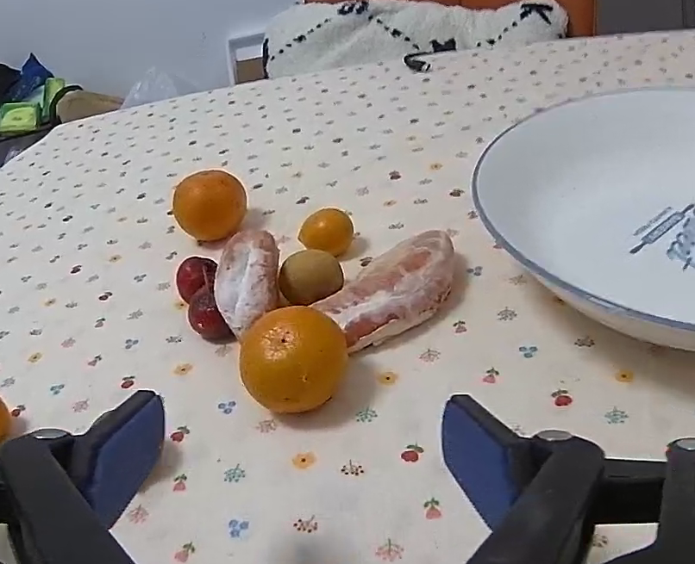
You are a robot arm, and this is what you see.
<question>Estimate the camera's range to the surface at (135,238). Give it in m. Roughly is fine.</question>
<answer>0.38 m</answer>
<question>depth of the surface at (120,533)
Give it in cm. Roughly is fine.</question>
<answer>20 cm</answer>
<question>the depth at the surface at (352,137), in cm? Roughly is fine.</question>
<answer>44 cm</answer>
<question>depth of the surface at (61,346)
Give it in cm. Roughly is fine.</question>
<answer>30 cm</answer>
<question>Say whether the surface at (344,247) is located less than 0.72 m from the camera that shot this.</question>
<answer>yes</answer>
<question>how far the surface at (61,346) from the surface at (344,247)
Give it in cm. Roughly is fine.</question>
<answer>15 cm</answer>
